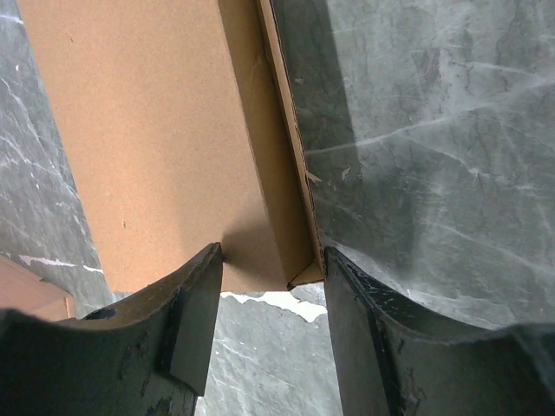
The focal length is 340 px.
Q: Looking at this photo, what's the depth of point [349, 309]?
A: 92 mm
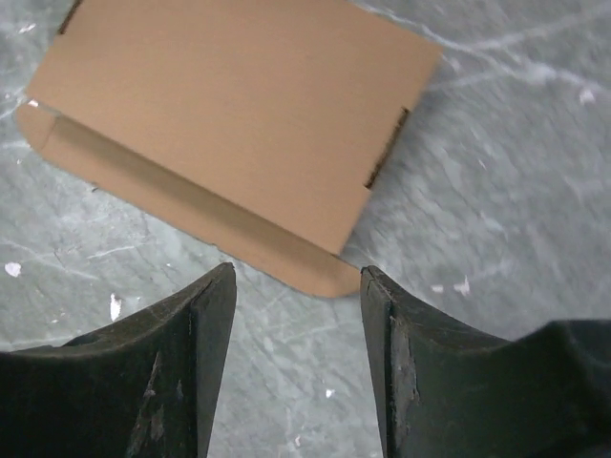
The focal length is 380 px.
Q: Looking at this photo, what's the depth of point [106, 344]?
A: 76 mm
